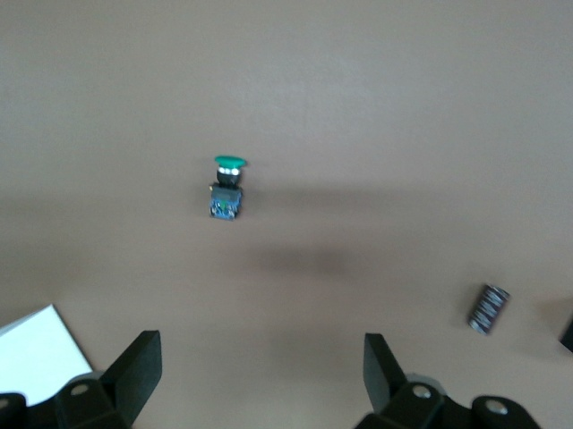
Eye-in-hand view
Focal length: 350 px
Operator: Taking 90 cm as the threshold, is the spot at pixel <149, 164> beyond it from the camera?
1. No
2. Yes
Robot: 1.
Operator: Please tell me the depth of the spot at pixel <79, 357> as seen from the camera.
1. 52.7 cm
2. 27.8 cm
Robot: 1.
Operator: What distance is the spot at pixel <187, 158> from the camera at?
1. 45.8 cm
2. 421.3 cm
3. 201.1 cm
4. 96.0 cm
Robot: 1.
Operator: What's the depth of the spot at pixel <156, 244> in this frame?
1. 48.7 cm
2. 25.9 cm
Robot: 1.
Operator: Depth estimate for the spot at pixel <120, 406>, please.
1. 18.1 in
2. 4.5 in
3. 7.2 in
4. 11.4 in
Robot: 2.
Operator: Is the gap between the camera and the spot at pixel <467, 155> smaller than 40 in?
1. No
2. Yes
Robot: 2.
